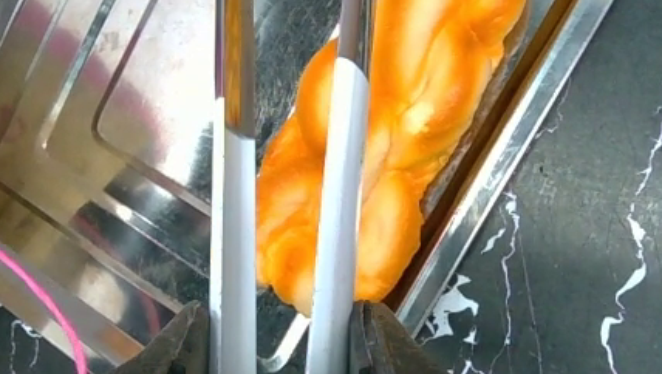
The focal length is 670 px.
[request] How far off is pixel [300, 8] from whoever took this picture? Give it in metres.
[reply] About 0.28 metres.
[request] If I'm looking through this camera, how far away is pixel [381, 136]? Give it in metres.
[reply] It's 0.23 metres away.
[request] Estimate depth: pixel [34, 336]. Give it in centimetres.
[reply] 30 centimetres.
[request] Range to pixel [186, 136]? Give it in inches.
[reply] Looks like 11 inches.
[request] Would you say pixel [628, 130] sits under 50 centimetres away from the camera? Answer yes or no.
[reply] yes
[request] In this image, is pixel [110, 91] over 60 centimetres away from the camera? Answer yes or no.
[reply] no
